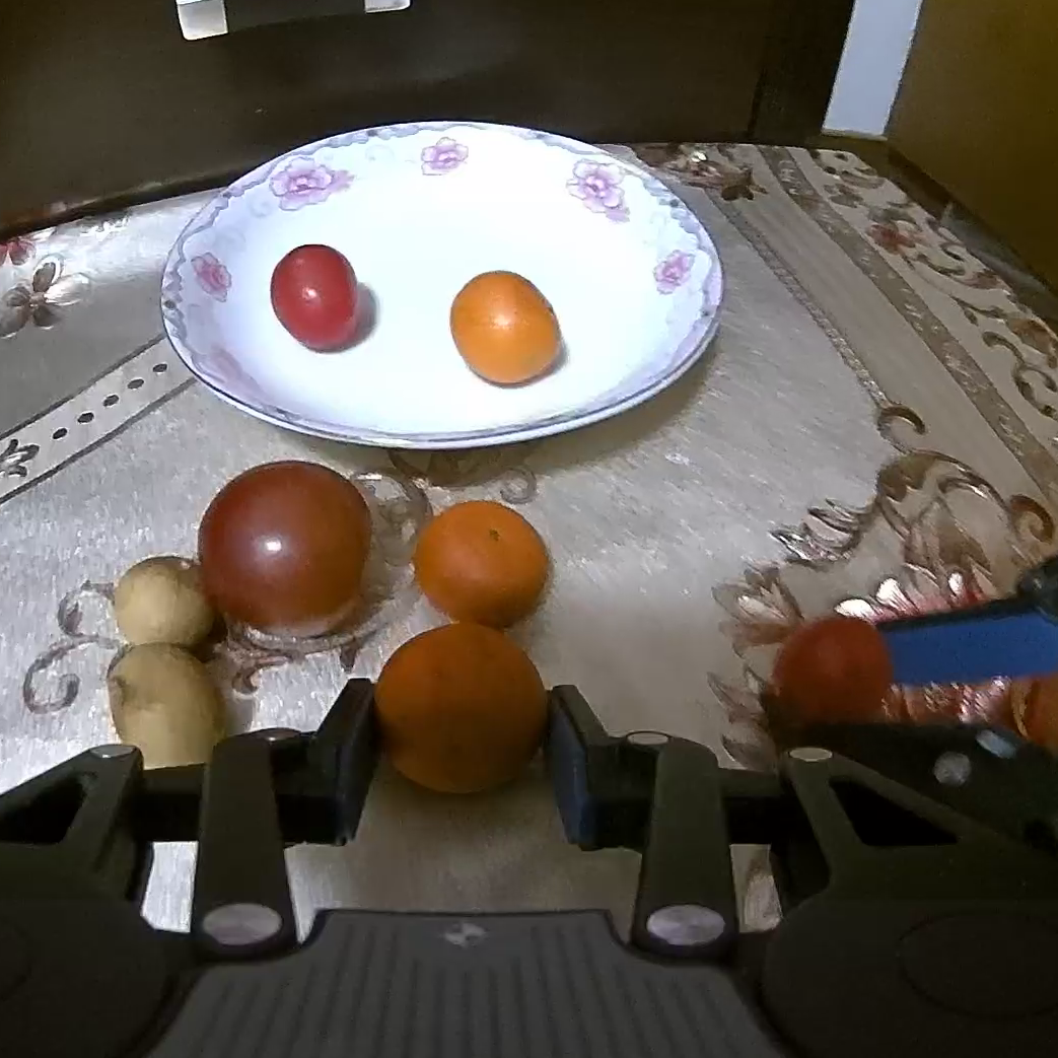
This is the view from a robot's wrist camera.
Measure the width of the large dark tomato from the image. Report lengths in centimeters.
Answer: 4.0 cm
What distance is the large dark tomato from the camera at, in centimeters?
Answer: 16.0 cm
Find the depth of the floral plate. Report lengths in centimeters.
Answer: 21.2 cm
